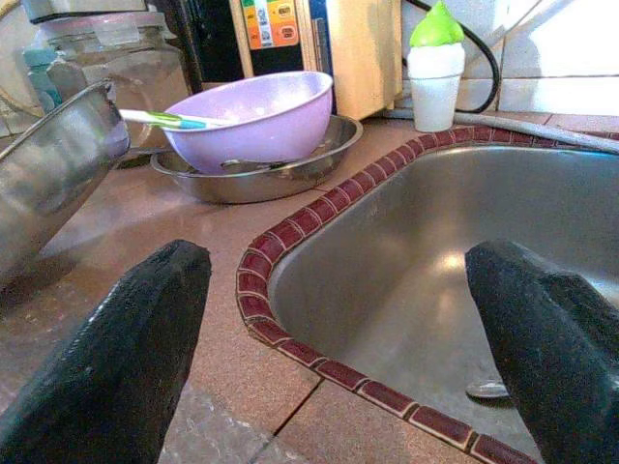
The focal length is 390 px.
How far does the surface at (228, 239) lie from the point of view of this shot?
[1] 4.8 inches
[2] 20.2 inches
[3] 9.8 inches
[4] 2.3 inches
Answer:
3
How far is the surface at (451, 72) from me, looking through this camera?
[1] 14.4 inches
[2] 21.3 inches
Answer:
1
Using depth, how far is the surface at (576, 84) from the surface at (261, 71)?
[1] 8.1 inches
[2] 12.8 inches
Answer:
2
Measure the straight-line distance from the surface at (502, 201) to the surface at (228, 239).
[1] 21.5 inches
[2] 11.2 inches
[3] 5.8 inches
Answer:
2
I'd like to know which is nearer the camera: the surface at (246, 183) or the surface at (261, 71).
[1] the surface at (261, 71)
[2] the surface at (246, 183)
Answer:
2
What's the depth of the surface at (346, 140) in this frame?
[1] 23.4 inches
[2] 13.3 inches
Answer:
2
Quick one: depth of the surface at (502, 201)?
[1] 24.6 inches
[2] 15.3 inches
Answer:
2
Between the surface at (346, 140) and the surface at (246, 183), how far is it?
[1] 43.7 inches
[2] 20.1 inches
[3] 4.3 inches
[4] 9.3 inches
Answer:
3
